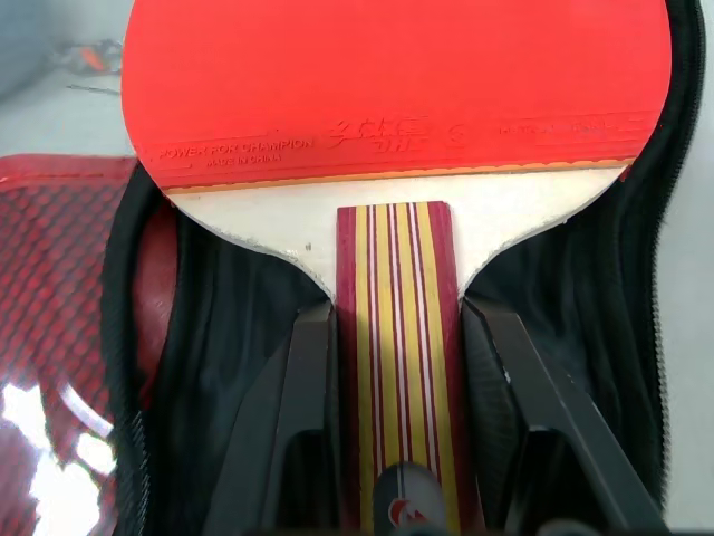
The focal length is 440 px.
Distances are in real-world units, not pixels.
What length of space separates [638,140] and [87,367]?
0.483ft

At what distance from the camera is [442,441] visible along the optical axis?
0.247 feet

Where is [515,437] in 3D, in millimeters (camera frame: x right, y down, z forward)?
(23, 23, 60)

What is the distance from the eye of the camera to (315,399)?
6.3 centimetres

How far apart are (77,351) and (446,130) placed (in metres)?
0.108

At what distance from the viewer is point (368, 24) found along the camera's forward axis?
4.33 inches

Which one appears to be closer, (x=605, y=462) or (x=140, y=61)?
(x=605, y=462)

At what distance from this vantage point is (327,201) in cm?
10.3

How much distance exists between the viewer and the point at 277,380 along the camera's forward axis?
0.067 metres

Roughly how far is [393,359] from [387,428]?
12 millimetres

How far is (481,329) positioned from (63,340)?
0.105 m

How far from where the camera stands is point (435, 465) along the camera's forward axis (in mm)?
74

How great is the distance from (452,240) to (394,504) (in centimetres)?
5.2

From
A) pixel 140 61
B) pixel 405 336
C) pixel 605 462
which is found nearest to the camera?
pixel 605 462

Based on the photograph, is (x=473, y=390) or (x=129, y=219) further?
(x=129, y=219)

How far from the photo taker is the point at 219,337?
0.119 meters

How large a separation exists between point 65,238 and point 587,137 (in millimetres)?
142

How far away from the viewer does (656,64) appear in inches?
4.21

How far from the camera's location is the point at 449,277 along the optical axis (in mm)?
89

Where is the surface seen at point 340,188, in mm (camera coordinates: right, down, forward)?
(-3, -19, 104)

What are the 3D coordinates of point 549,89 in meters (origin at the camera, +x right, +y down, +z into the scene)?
(0.048, -0.043, 0.106)

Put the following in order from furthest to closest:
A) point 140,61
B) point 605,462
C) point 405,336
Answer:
point 140,61 > point 405,336 > point 605,462

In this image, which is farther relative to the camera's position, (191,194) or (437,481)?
(191,194)
